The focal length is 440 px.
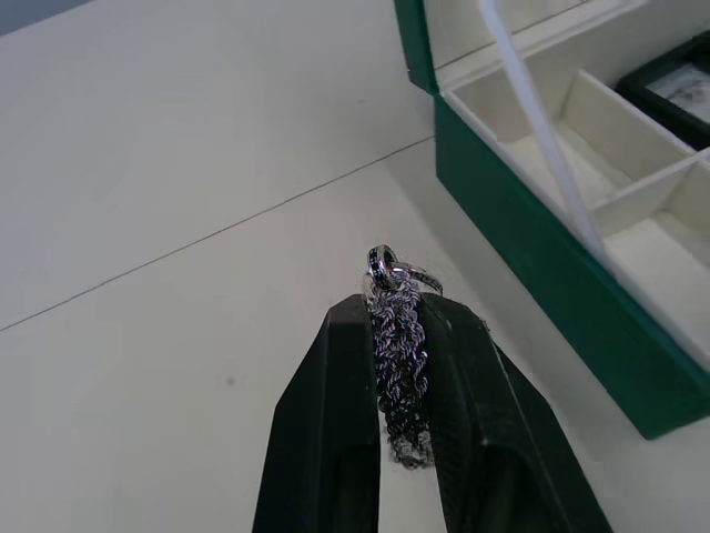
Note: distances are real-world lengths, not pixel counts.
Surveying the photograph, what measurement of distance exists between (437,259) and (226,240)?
0.131 m

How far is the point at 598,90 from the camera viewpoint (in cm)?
22.3

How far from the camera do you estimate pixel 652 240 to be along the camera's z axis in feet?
0.682

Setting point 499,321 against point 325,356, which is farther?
point 499,321

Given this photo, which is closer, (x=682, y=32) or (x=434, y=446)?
(x=434, y=446)

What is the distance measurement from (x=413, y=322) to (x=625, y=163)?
201 mm

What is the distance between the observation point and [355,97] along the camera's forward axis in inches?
12.44

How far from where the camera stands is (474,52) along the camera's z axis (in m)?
0.223

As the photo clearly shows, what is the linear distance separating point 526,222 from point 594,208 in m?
0.033

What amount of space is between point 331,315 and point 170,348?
188 millimetres

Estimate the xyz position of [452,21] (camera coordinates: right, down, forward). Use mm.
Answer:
(48, -120, 212)

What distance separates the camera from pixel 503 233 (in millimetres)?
208

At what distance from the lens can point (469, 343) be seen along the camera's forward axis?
0.074 meters

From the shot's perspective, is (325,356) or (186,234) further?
(186,234)

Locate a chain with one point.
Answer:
(399, 368)

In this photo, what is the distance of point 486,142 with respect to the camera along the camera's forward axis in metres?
0.189

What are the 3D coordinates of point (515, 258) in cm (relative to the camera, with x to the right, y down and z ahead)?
(7.7, -0.4, 20.8)

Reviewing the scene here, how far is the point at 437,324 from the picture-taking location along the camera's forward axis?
8.0 cm
